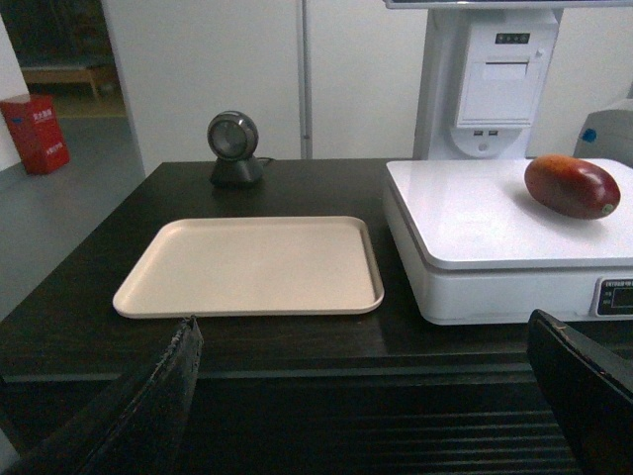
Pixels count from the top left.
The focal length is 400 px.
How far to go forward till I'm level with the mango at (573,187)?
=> About 30 centimetres along the axis.
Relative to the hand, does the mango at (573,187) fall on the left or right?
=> Should be right.
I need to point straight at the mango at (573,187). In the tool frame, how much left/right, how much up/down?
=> Move 24 centimetres right and 8 centimetres down.
